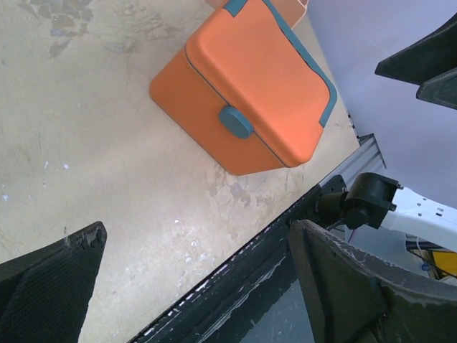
The gap from the gripper tips to the lid at (247, 54) is around 27.7 cm.
The gripper's remaining advance to be level with the round grey-blue latch is 22.0 cm.
The TCP must translate sideways to align with the round grey-blue latch, by 2.4 cm right.
